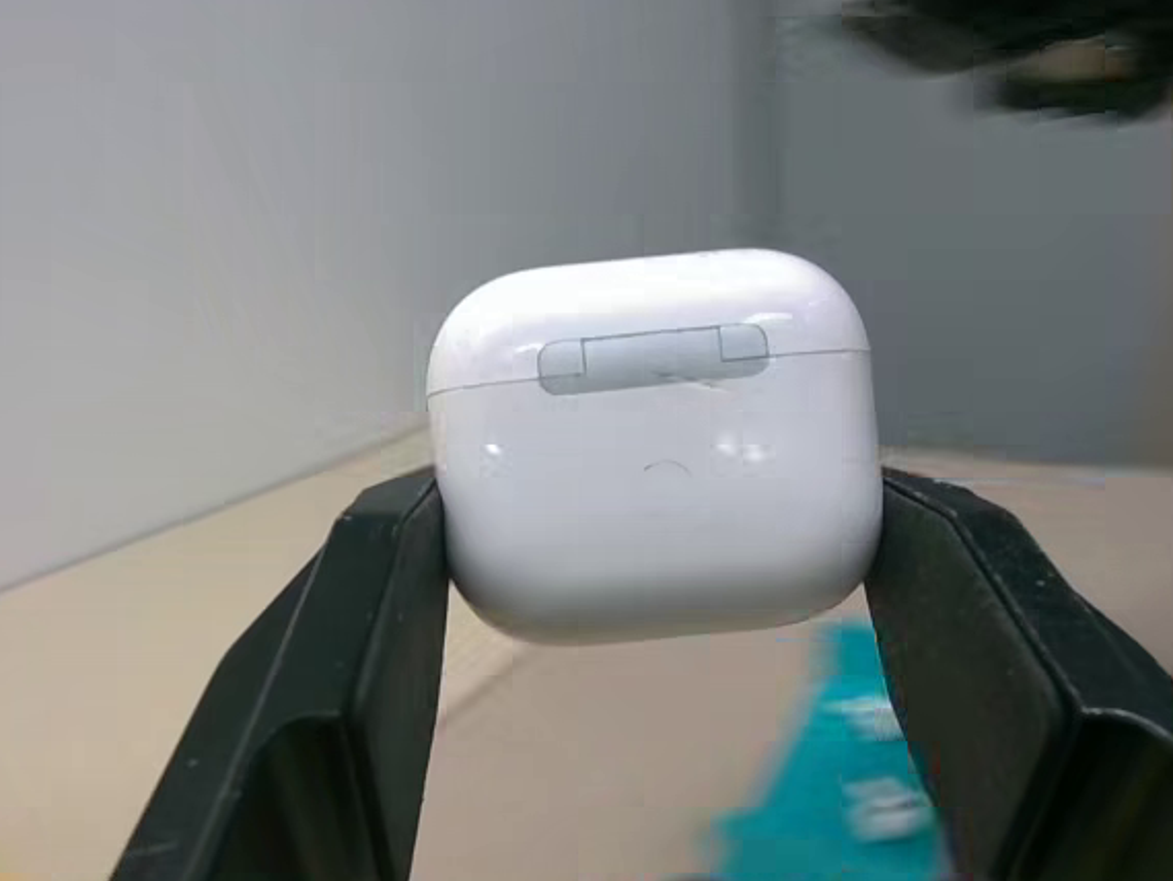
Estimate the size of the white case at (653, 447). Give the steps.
Physical size ≈ 4.9 cm
Endpoints: (436, 467), (875, 427)
Size in pixels = √((875 - 436)² + (467 - 427)²) = 441 px
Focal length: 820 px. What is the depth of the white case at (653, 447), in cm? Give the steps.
Depth = focal length × physical size / size in pixels = 820 × 4.9 / 441 = 9.1 cm
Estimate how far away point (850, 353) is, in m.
0.089
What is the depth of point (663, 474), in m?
0.087
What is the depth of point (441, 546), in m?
0.093
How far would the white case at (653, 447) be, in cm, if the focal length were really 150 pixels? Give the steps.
Depth = focal length × physical size / size in pixels = 150 × 4.9 / 441 = 1.7 cm
